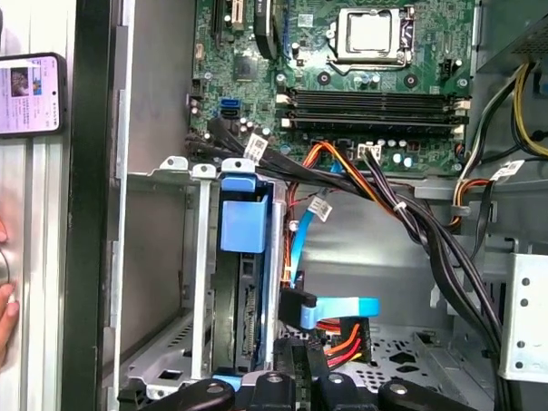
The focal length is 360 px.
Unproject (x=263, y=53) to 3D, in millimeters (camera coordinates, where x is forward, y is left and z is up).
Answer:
(286, 8, 121)

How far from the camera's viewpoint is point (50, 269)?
36.7 centimetres

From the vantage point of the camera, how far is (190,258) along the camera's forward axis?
34.4 centimetres

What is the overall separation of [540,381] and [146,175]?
0.221 m

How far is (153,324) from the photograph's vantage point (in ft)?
0.874

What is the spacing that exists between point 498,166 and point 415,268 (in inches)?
4.50

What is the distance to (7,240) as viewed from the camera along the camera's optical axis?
0.372 metres

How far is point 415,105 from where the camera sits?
0.304m

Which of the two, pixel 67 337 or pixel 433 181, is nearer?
pixel 67 337

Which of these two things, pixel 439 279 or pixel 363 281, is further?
pixel 363 281

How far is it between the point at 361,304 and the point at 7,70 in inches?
15.79

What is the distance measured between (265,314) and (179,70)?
216 mm

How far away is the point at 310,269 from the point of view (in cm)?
33.9

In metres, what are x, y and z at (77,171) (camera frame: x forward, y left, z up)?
(0.176, 0.096, 0.016)

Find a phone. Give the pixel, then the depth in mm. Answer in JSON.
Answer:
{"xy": [23, 93], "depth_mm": 353}

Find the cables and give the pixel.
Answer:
[348,310]

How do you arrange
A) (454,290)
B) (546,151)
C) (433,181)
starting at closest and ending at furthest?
1. (454,290)
2. (546,151)
3. (433,181)

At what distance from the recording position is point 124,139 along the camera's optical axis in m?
0.180

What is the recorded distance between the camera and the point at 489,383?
24.4 centimetres
